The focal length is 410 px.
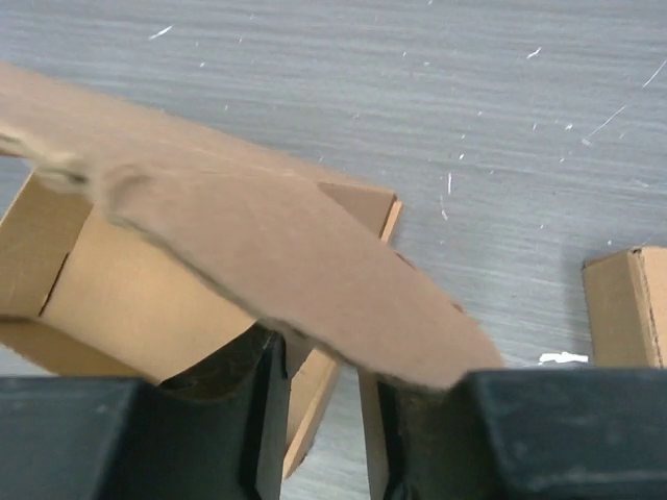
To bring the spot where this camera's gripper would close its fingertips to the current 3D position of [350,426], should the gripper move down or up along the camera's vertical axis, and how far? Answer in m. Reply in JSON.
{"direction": "down", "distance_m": 0.104}

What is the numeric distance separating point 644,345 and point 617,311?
0.085 ft

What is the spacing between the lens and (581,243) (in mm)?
299

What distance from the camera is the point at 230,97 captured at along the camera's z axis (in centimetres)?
36.6

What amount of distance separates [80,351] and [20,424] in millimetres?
332

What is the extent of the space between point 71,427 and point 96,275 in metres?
0.355

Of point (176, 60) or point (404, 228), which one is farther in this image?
point (176, 60)

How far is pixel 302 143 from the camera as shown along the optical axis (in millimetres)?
347

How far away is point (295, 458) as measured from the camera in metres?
0.271

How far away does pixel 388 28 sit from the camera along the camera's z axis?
1.188 feet

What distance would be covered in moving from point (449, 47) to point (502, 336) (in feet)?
0.806

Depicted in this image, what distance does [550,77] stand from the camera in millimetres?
332

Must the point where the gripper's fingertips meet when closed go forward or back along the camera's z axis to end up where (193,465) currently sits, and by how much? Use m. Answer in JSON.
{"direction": "back", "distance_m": 0.099}

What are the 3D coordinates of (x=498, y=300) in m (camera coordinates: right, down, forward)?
(0.124, 0.033, 0.297)

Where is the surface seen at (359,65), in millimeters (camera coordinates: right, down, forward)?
(27, -166, 357)

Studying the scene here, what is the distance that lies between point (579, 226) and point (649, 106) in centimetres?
11.4

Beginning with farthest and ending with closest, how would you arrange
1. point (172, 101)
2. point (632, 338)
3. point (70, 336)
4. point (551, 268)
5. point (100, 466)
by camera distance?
point (172, 101) → point (70, 336) → point (551, 268) → point (632, 338) → point (100, 466)

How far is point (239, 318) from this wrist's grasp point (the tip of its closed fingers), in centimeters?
18.5

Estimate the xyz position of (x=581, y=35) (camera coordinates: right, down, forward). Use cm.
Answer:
(21.1, -18.2, 33.7)

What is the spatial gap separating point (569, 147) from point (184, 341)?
1.104ft

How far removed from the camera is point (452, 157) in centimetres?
32.6

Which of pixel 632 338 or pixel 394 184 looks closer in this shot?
pixel 632 338

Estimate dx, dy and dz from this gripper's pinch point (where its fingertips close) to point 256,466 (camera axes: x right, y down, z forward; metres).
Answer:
(-0.011, 0.020, -0.076)

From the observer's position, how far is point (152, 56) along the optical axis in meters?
0.389

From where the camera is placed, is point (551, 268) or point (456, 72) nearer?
point (551, 268)

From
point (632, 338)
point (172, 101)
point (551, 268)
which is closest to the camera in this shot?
point (632, 338)

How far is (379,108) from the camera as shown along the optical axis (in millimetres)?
345
